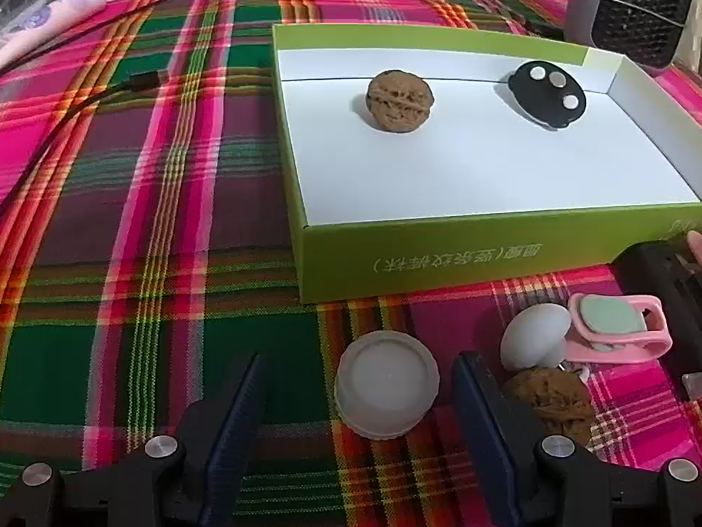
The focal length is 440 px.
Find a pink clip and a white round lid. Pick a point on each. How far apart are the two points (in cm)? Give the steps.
Pink clip: pixel (620, 328), depth ≈ 12.1 cm
White round lid: pixel (387, 394), depth ≈ 10.8 cm
Gap across the image ≈ 7.7 cm
Depth gap = 12.1 - 10.8 = 1.3 cm
Total distance = sqrt(gap across the image^2 + depth gap^2) = sqrt(7.7^2 + 1.3^2) = 7.8 cm
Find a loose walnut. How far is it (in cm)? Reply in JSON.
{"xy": [552, 401], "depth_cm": 10.4}
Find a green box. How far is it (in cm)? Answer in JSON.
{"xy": [502, 249], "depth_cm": 13.7}
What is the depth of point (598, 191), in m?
0.196
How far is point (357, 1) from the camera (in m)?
0.332
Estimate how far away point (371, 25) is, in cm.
21.2
